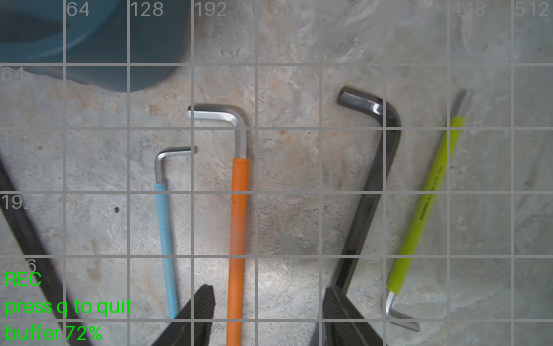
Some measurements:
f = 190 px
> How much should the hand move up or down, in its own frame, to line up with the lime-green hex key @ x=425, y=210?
1.1cm up
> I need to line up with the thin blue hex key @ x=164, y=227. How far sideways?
7.6cm to the left
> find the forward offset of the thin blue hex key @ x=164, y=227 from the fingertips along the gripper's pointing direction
4.8cm
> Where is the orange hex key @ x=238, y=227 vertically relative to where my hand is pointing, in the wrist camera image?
0.2cm up
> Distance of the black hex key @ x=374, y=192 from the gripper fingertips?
9.4cm
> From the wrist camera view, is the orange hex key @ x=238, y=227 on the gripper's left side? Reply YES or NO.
YES
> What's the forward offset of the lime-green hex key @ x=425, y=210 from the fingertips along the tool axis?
5.1cm
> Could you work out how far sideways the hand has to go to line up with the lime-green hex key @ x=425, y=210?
10.9cm to the right
